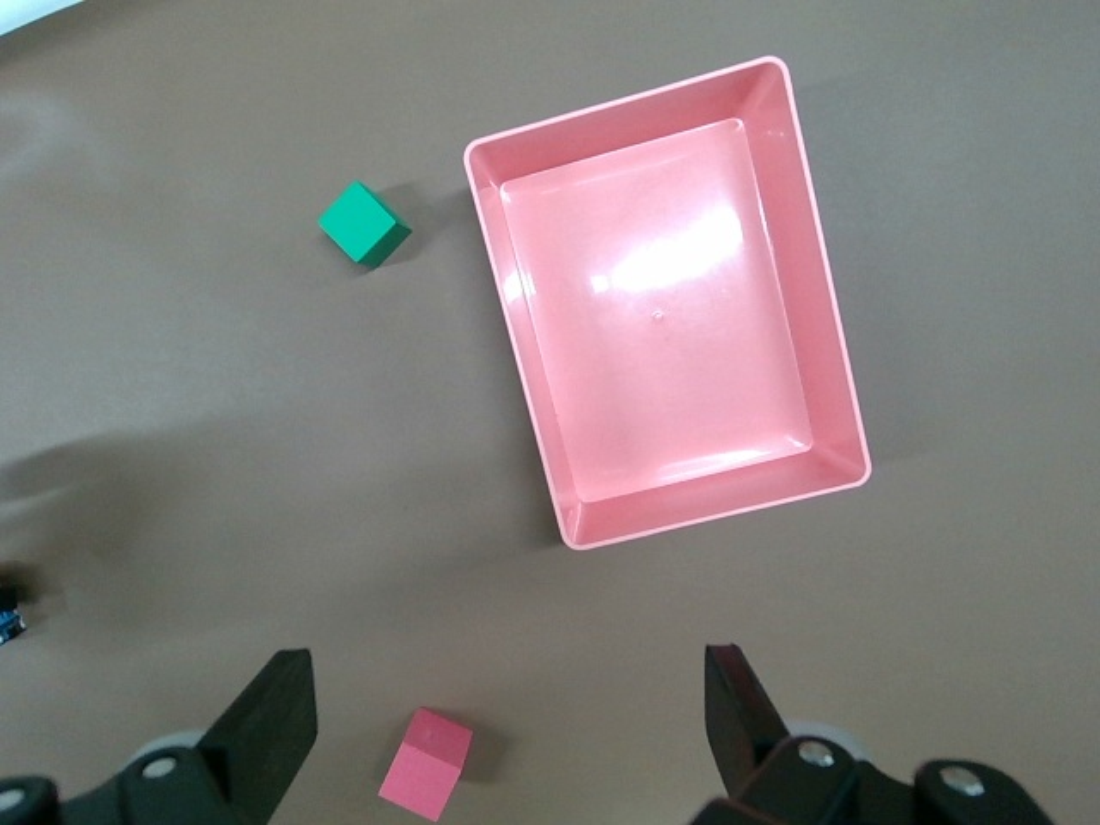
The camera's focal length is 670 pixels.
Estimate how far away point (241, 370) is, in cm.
62.2
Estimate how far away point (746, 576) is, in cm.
61.8
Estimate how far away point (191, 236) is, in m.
0.608
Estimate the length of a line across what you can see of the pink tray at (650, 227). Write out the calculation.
Real size: about 32.4 cm
Edge pixels: (622, 99), (726, 514)
Size in the image = sqrt((726 - 622)^2 + (514 - 99)^2) = 428 px
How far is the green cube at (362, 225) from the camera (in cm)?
55.0
